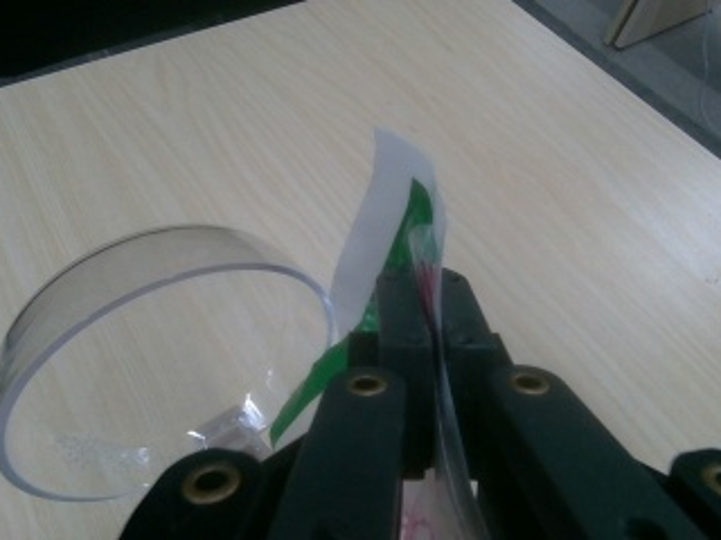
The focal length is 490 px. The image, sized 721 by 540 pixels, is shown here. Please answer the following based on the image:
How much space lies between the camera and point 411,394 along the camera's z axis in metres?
0.079

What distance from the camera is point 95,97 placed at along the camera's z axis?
0.363 m

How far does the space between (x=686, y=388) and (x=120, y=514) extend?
31.1 cm

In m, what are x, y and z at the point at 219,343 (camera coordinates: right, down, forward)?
(-0.079, 0.041, 0.276)

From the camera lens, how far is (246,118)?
36.5cm

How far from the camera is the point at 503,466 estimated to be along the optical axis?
0.063 m

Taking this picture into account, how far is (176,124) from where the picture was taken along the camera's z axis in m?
0.356

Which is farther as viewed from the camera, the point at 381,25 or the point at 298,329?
the point at 381,25

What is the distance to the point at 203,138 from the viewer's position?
35.2cm

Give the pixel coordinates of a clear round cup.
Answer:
(165, 255)

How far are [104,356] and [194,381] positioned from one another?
0.052 metres

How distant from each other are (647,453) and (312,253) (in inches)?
8.78

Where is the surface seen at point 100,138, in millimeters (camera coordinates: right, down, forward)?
(-183, -93, 345)

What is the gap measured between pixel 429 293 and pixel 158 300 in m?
0.228

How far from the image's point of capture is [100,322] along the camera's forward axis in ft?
0.904

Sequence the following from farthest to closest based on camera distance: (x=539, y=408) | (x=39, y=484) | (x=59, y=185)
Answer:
(x=59, y=185) > (x=39, y=484) > (x=539, y=408)

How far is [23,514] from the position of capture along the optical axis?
0.227 m
